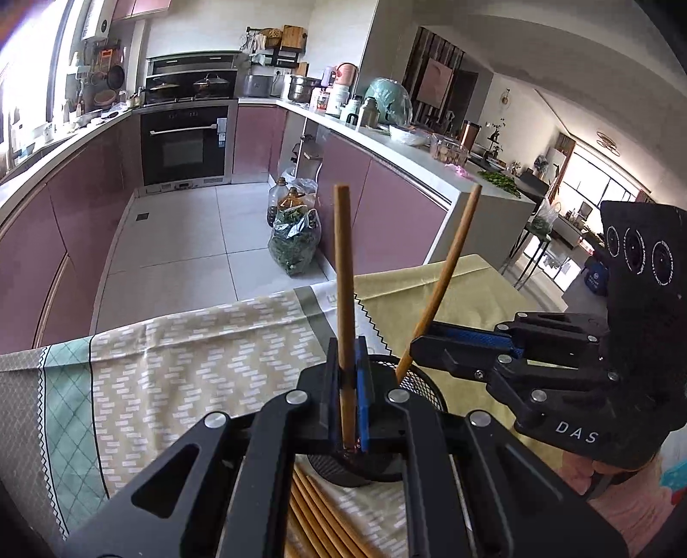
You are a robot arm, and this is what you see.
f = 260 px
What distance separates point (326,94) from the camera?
147.1 cm
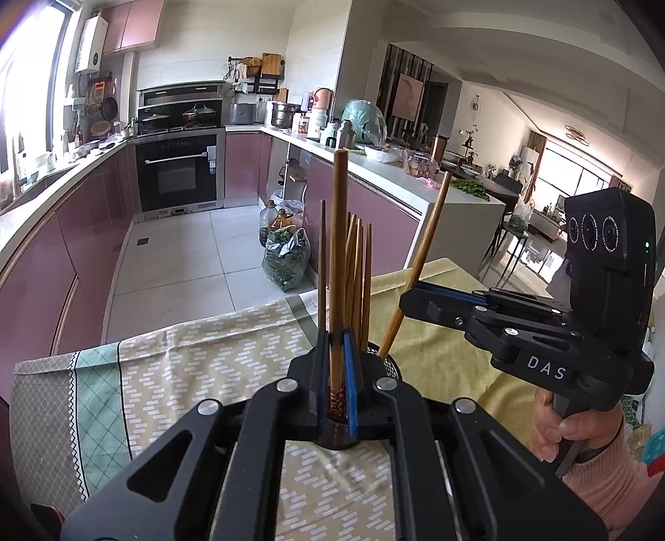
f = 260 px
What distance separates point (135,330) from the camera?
103.8 cm
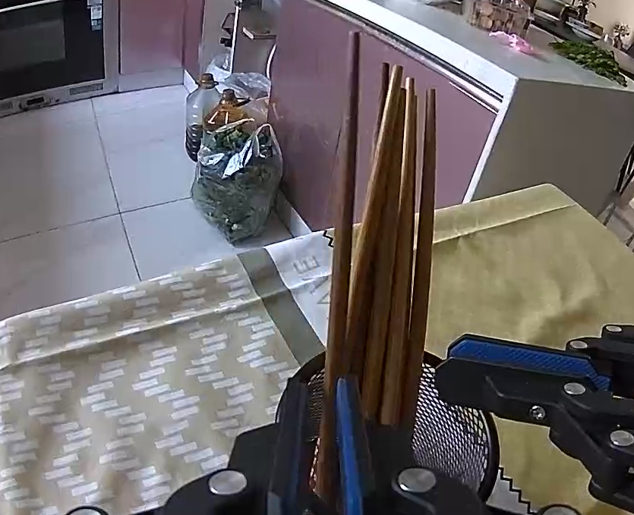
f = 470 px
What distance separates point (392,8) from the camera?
84.3 cm
